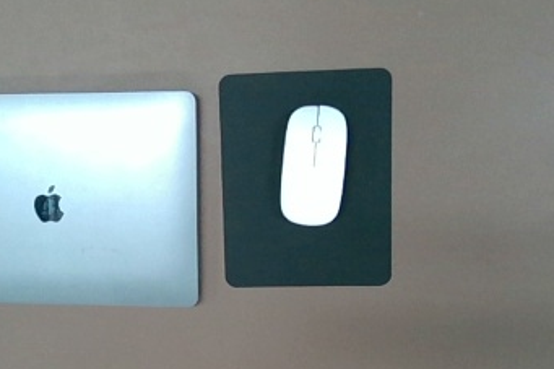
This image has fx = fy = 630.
Can the hand, opened 3 cm, get around the white mouse? (Y/N)
Answer: N
What's the real length of the white mouse, longest dimension?
Answer: approximately 11.4 cm
what is distance of the silver laptop to the camera
Answer: approximately 63.5 cm
